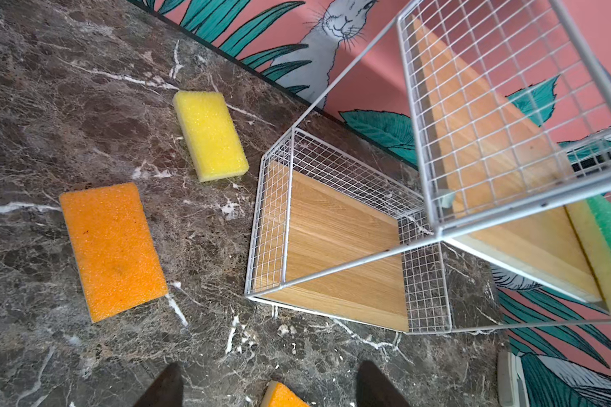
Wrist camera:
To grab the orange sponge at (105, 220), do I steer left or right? left
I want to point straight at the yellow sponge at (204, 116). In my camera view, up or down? up
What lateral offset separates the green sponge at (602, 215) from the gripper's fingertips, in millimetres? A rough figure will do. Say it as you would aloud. right: three hundred twenty-seven millimetres
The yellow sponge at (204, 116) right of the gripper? no
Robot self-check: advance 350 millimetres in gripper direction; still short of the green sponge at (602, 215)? no
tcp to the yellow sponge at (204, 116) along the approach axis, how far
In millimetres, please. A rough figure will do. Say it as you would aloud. three hundred twenty-nine millimetres
